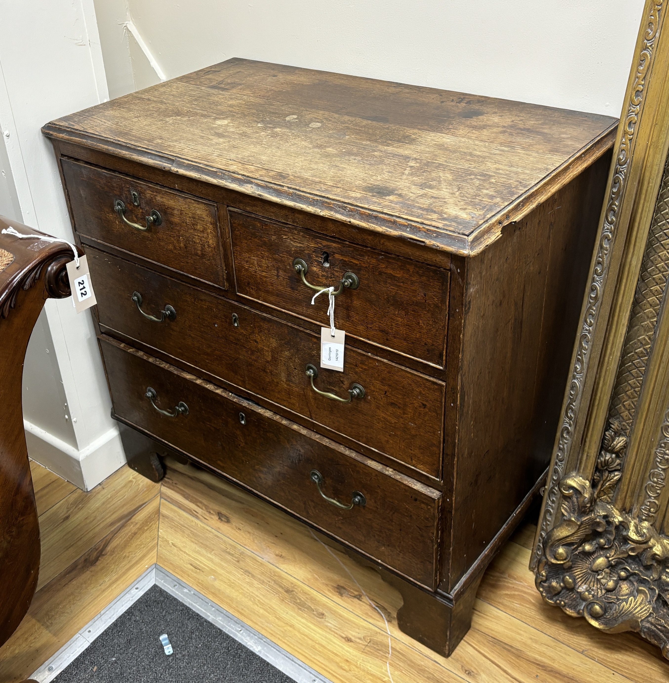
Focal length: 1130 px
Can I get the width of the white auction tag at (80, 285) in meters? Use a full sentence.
From the image, the width of the white auction tag at (80, 285) is estimated at 0.03 m.
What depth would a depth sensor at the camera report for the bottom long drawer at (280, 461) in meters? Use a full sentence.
Measured from the camera, the bottom long drawer at (280, 461) is 2.06 m away.
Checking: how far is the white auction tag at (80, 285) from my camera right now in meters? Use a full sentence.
The white auction tag at (80, 285) is at a depth of 1.84 m.
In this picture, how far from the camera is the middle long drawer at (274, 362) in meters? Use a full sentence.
From the viewpoint of this photo, the middle long drawer at (274, 362) is 1.93 m away.
